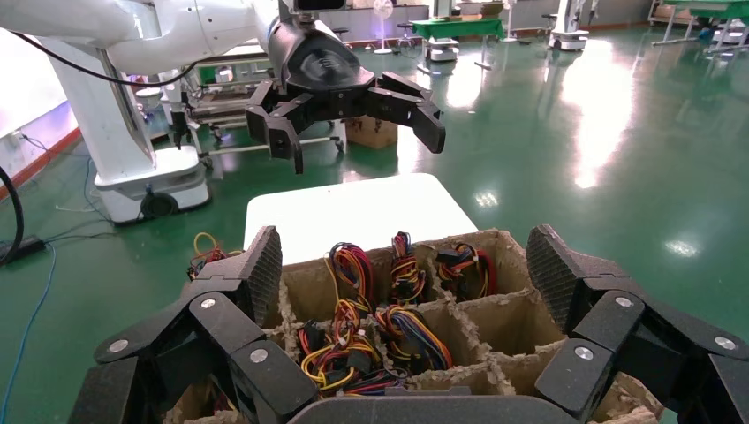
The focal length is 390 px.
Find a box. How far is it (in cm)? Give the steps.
Position in the image: (373, 132)
Edge pixels: (346, 126), (396, 138)
Apparent span = sqrt((396 - 346)^2 + (138 - 126)^2) = 51 px
Real span ≈ 47.1 cm
Distance from the camera = focal length * real span / apparent span = 390 * 47.1 / 51 = 360.2 cm
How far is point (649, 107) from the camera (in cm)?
396.1
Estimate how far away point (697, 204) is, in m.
2.457
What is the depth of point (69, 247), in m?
2.285
